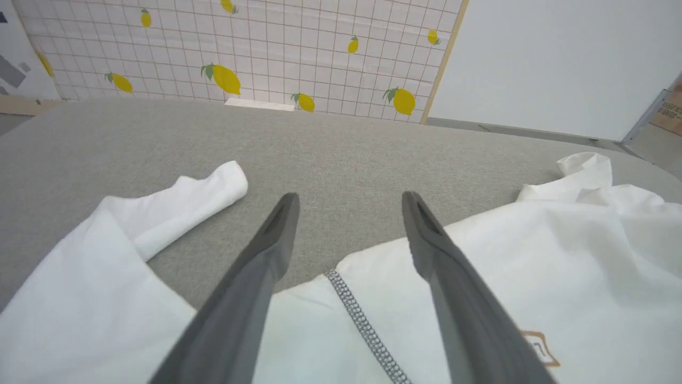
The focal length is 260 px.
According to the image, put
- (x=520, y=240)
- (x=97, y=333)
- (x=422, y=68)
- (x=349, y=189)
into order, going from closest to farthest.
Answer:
(x=97, y=333), (x=520, y=240), (x=349, y=189), (x=422, y=68)

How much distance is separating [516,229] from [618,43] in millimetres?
1365

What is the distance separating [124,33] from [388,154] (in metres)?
0.883

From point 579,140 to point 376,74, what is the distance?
116.4 cm

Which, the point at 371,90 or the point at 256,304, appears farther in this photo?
the point at 371,90

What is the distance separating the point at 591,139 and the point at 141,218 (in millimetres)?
1781

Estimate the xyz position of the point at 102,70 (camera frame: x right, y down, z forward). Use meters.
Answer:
(-0.744, -0.349, 0.782)

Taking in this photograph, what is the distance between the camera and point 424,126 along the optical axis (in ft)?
1.346

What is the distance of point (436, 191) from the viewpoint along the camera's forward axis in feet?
0.900

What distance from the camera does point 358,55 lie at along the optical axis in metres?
0.796

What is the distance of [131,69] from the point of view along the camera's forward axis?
787 millimetres

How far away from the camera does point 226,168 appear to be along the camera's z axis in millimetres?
224

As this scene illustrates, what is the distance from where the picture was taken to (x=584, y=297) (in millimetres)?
180

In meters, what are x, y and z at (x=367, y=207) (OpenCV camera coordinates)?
(0.026, 0.024, 0.241)

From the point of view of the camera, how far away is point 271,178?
0.254 m

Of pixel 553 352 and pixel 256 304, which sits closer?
pixel 256 304

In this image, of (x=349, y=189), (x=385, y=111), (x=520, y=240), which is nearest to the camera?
(x=520, y=240)

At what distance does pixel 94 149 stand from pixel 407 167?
1.104 feet

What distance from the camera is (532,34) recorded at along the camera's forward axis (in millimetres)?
939

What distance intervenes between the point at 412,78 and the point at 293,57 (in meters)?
0.384

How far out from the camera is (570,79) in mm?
1050

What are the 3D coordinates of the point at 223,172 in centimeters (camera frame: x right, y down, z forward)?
(-10.0, -0.8, 22.2)

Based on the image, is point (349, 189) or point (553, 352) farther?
point (349, 189)
